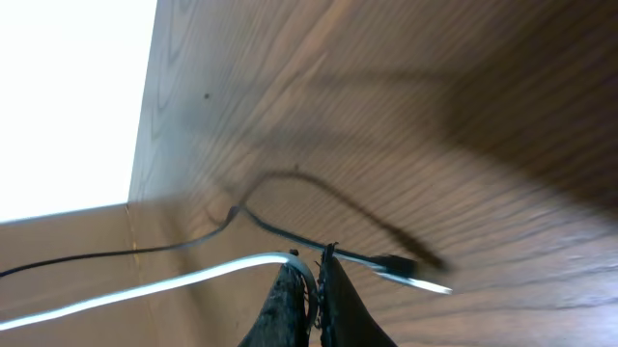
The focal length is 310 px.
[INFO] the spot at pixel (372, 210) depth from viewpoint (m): 0.179
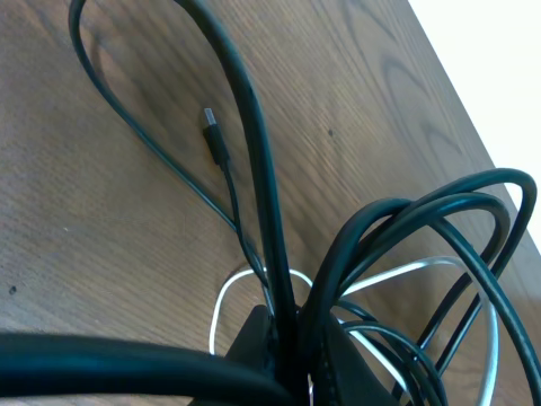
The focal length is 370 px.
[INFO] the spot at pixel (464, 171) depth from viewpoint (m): 0.532
